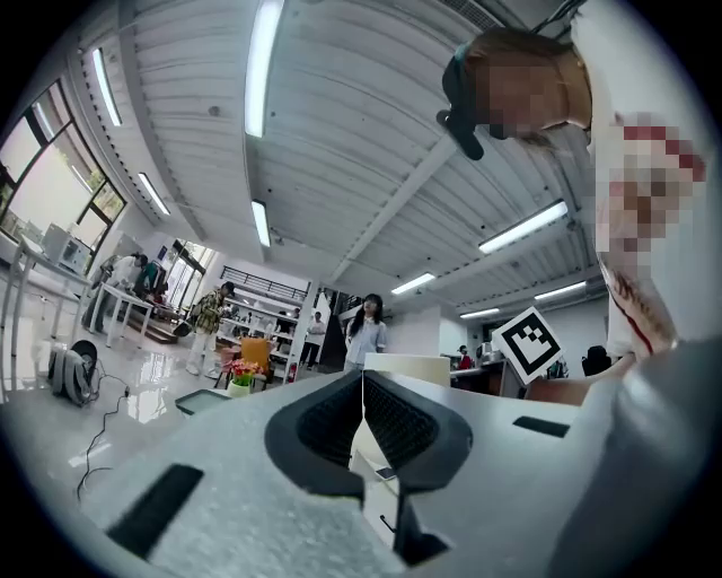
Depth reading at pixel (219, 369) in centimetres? 240 centimetres
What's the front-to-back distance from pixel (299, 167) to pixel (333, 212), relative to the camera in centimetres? 70 centimetres
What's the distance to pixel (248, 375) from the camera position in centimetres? 63 centimetres
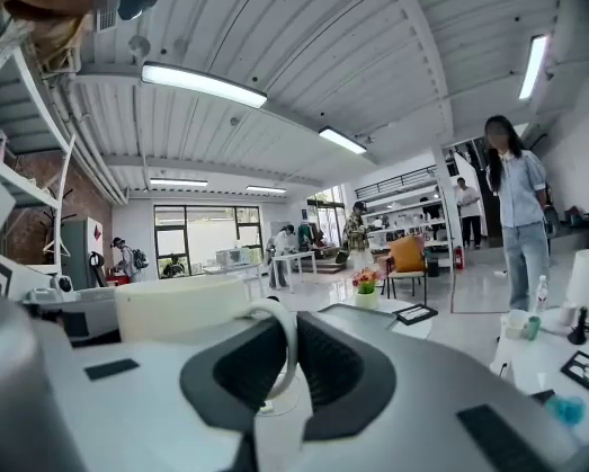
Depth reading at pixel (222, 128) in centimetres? 230 centimetres
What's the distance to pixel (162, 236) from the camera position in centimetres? 432 centimetres
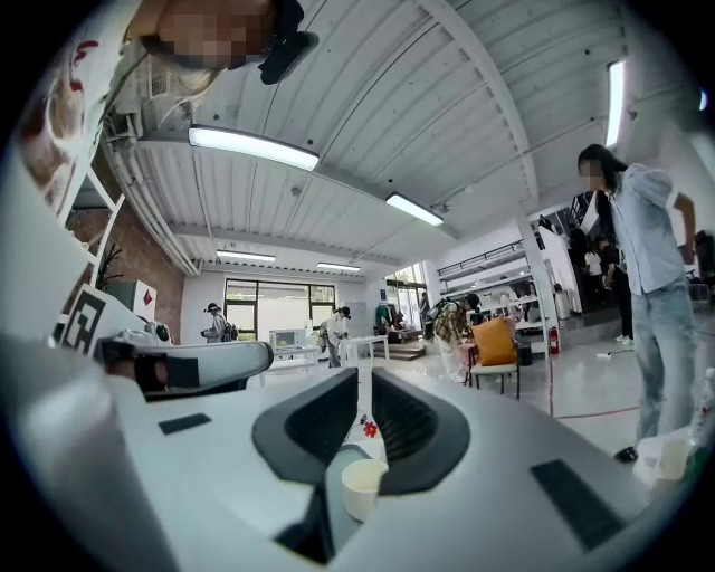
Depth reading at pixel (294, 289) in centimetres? 536 centimetres
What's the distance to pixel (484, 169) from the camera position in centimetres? 187 centimetres
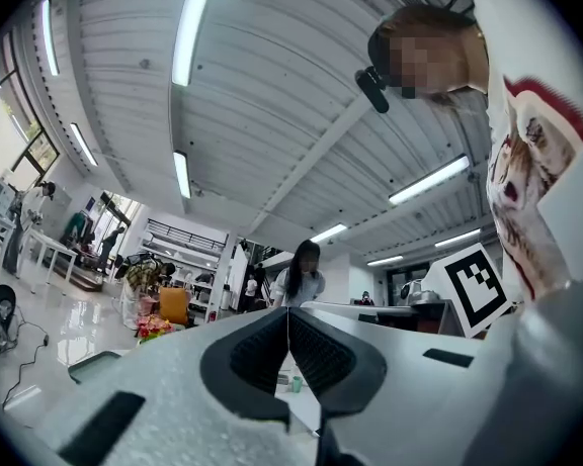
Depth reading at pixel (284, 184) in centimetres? 251 centimetres
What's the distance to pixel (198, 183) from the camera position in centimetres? 283 centimetres
